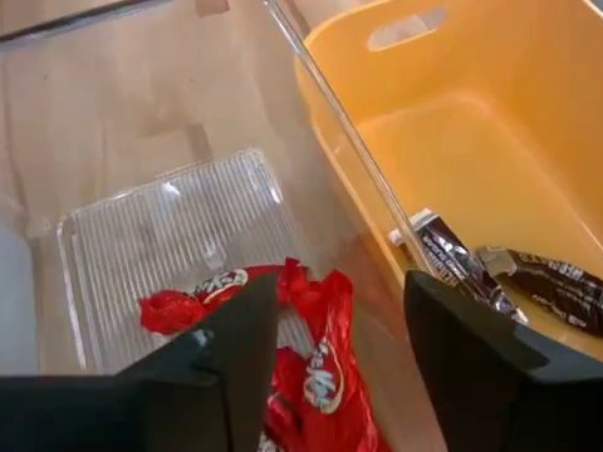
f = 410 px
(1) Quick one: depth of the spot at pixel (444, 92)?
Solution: 25.3 cm.
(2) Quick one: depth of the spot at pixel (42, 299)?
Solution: 21.9 cm.
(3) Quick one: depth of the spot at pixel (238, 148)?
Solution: 25.4 cm.
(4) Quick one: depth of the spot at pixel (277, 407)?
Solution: 17.0 cm.
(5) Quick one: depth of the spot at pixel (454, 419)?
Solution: 8.0 cm.
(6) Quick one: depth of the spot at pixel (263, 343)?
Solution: 8.1 cm.
